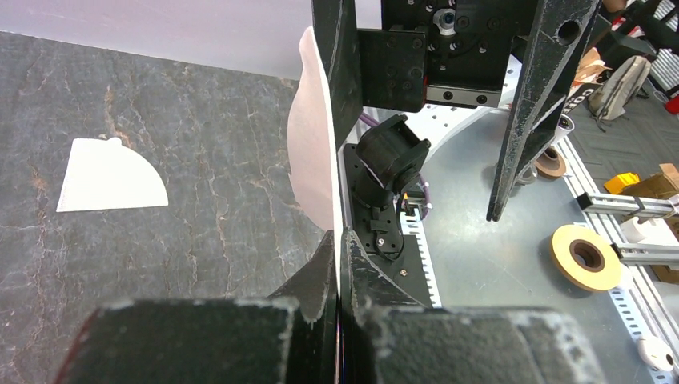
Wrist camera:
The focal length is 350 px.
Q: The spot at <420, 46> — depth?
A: Looks like 19.0cm.
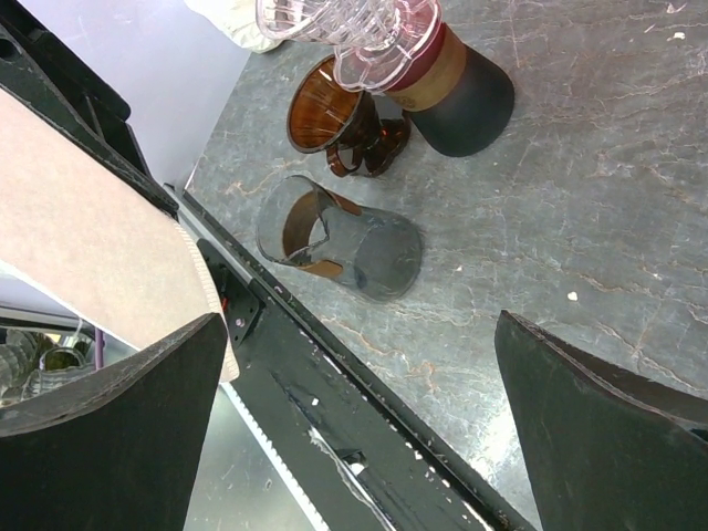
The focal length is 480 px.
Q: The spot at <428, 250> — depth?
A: Looks like 43.6cm.
